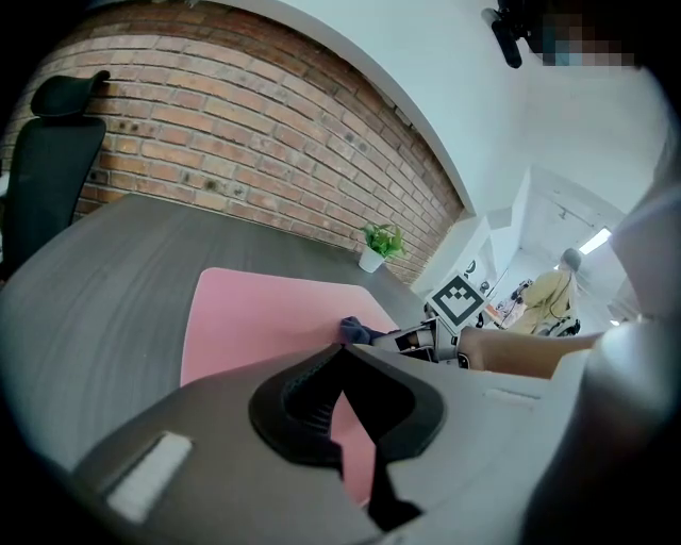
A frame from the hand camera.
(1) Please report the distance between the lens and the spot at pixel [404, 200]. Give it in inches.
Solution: Maybe 31.9 inches.
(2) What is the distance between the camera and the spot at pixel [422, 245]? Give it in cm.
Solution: The camera is 112.9 centimetres from the spot at pixel [422, 245].
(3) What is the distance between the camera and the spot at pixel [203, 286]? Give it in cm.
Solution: 21.7 centimetres.
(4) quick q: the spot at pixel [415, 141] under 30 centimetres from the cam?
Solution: No
